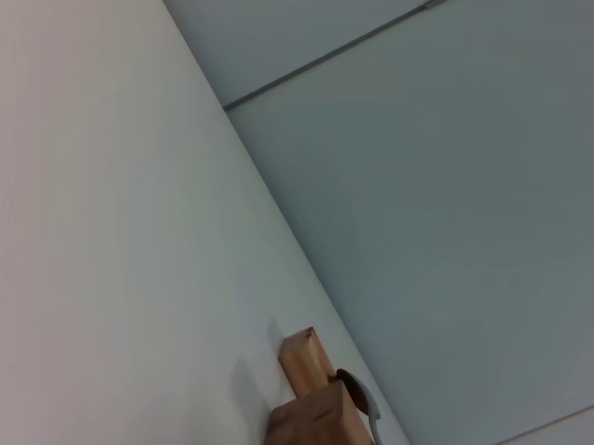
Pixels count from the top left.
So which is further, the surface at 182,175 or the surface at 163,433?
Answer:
The surface at 182,175.
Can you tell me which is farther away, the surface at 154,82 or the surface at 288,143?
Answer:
The surface at 288,143.
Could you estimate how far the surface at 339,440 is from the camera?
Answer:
0.202 m.
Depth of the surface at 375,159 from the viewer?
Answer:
0.498 m.
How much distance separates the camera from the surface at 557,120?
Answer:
0.490 m.
